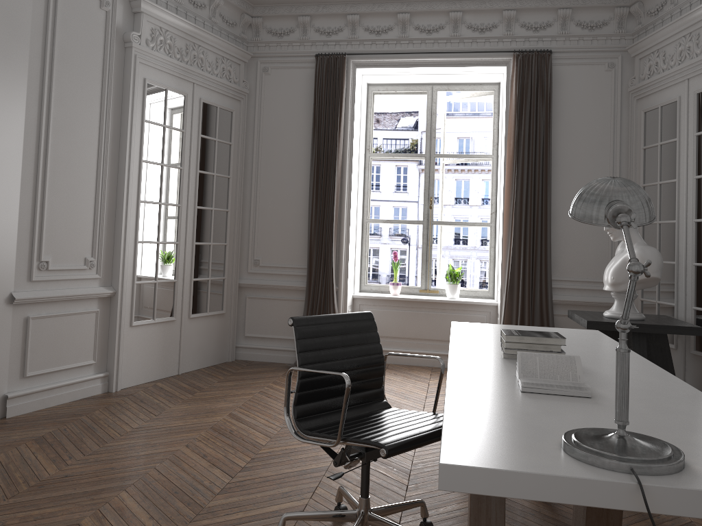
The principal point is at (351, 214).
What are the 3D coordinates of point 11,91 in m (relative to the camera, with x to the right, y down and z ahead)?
(-2.21, -0.80, 3.95)

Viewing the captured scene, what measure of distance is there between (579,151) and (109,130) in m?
4.16

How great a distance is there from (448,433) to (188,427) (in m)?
2.80

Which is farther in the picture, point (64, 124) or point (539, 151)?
point (539, 151)

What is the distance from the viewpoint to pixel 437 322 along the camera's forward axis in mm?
6210

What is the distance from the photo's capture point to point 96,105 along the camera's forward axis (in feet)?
15.1

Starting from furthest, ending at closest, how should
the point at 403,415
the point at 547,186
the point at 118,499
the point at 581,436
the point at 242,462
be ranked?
the point at 547,186
the point at 242,462
the point at 118,499
the point at 403,415
the point at 581,436

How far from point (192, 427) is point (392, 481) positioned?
4.75 ft

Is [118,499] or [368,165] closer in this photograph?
[118,499]

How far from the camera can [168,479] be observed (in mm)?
3070

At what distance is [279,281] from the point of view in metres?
6.15

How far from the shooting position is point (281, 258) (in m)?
6.17

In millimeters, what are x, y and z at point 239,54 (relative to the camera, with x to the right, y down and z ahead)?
(-1114, -1595, 6058)

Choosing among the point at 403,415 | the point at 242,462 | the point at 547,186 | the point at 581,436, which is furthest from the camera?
the point at 547,186

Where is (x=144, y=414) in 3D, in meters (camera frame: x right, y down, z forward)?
(-1.42, 1.38, 4.17)

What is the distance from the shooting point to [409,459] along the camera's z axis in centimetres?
348

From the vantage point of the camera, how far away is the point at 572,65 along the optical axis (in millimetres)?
5776

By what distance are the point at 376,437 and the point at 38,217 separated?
3140 millimetres

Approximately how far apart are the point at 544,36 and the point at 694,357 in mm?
3123

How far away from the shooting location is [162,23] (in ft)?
16.8

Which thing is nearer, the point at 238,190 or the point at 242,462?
the point at 242,462

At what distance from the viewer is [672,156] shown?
4963mm

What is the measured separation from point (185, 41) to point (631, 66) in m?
4.12
